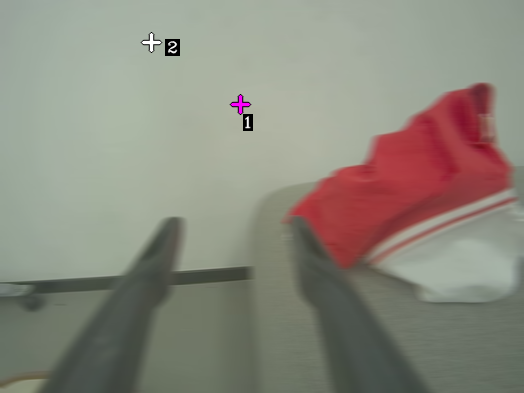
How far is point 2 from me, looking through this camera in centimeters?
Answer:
Approximately 54.0 cm.
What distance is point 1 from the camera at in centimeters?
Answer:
Around 60.4 cm.
